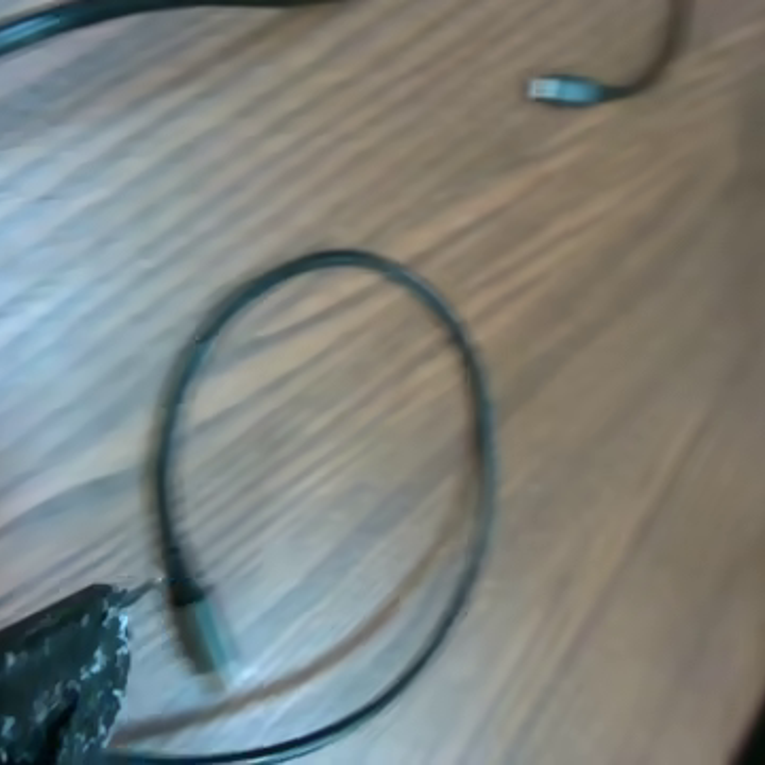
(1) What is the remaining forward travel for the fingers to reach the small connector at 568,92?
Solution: 0.239 metres in the pointing direction.
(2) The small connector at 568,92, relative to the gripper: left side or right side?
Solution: I'm going with right.
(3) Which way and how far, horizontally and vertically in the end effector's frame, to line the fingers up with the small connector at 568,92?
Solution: Shift 0.041 metres right and 0.055 metres up.
